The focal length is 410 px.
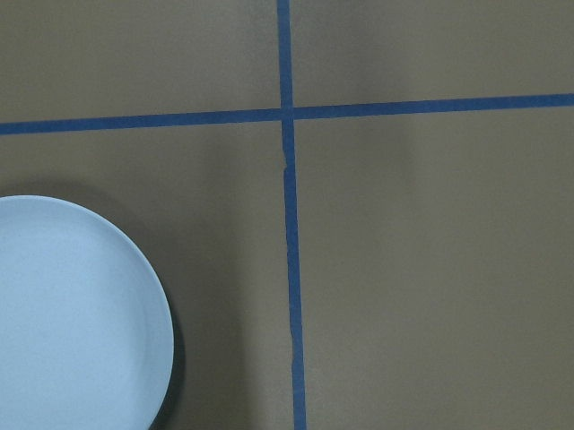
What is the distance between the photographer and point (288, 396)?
13.53 inches

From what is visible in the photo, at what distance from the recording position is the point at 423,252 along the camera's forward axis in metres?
0.342

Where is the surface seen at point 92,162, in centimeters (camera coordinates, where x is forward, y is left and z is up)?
(34.8, 16.4, 4.3)

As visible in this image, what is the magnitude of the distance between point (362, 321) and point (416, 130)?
0.164 m

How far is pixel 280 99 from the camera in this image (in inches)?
13.56

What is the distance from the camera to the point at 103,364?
345 millimetres

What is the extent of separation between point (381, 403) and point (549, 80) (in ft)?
0.985

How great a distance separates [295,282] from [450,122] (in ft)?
0.604

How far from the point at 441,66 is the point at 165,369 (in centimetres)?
33.0

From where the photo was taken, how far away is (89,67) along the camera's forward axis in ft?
1.141

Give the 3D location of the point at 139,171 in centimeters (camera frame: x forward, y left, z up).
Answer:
(34.7, 12.4, 3.5)

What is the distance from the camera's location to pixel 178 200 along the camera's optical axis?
346 millimetres

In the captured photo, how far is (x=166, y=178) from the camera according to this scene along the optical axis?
13.65 inches

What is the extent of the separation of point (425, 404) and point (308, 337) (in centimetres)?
11.1

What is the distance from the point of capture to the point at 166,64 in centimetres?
34.6

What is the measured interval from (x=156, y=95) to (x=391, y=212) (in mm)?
219

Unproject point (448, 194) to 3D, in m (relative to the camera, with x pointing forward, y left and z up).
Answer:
(0.341, -0.132, 0.016)

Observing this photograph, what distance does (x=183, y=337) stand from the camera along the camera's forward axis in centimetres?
34.7
